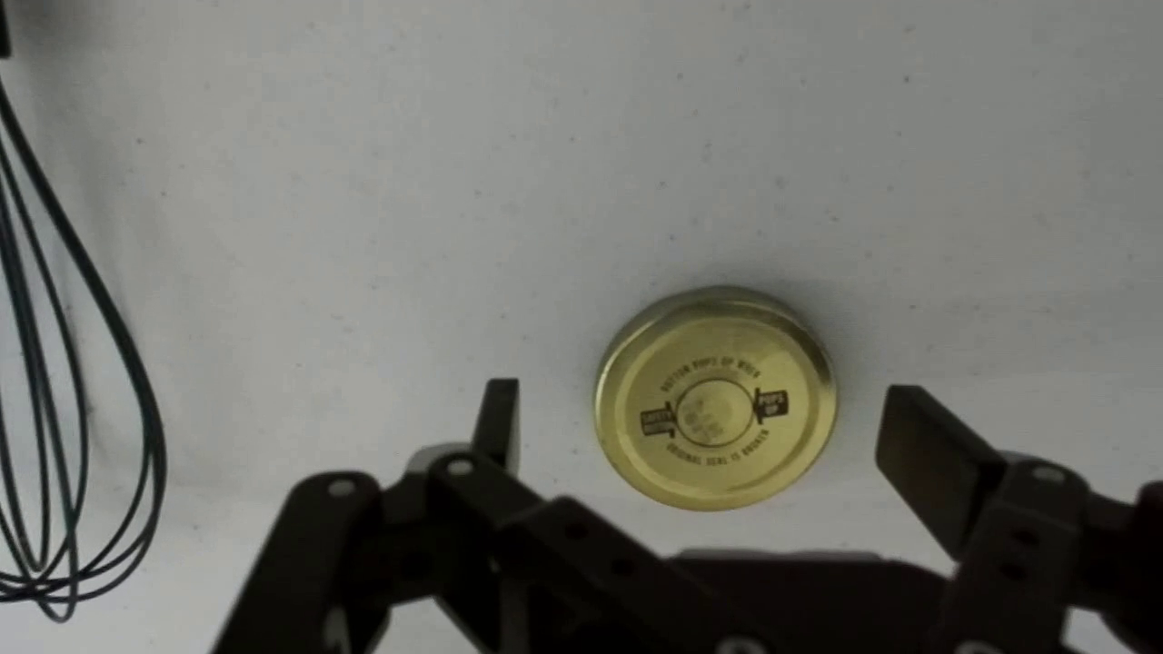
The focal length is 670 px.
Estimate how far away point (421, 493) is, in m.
0.113
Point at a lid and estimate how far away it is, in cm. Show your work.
Location: (716, 387)
Endpoints: (596, 422), (831, 375)
Size in pixels = sqrt((831 - 596)**2 + (422 - 375)**2) = 240 px
Physical size ~ 6.5 cm
Depth = focal length * physical size / size in pixels = 670 * 6.5 / 240 = 18.1 cm
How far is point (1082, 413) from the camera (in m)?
0.191
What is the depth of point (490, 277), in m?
0.178
